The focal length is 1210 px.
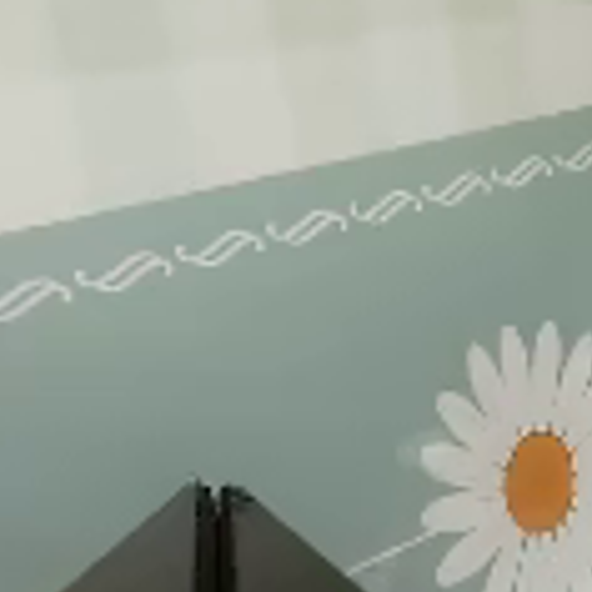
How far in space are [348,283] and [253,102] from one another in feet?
0.220

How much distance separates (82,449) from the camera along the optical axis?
337 mm

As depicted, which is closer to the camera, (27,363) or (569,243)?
(27,363)

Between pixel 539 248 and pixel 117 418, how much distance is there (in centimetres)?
18.5

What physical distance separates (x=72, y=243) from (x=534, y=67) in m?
0.202

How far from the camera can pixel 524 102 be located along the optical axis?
450 millimetres

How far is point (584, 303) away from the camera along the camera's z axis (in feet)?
1.528

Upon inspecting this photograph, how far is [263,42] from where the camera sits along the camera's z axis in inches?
14.99

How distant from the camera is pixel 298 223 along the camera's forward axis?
38.6 centimetres

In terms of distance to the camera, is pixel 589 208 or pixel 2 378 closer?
pixel 2 378

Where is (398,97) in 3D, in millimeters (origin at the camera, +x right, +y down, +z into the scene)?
(35, -67, 413)

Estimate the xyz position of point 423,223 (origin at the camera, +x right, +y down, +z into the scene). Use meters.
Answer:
(0.044, -0.025, 0.418)

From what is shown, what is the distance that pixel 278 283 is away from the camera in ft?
1.249

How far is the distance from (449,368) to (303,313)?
2.59 inches

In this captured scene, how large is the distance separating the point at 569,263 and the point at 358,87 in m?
0.116

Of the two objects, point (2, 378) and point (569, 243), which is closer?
point (2, 378)

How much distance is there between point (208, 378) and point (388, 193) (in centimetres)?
9.5

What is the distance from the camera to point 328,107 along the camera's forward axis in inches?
15.55

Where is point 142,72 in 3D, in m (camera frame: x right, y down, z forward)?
(-0.045, -0.065, 0.354)

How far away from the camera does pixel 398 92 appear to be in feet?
1.357

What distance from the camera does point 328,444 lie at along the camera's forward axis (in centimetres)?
39.0
